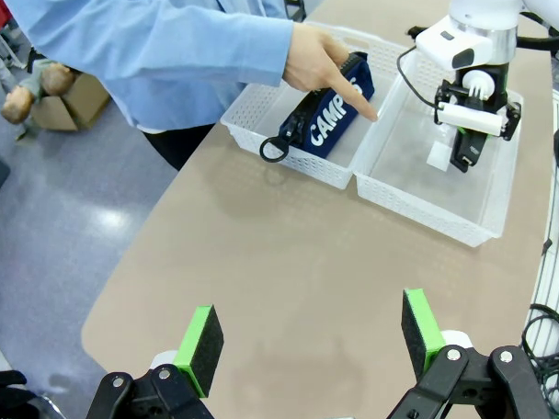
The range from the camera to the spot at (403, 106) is 54 cm.
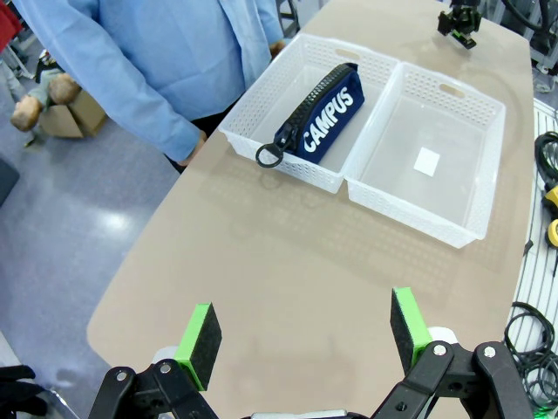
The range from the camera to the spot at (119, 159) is 182 cm.
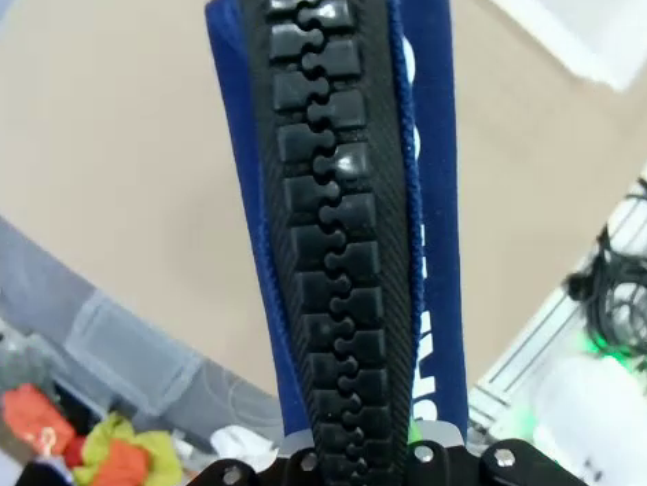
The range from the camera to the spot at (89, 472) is 134 cm.
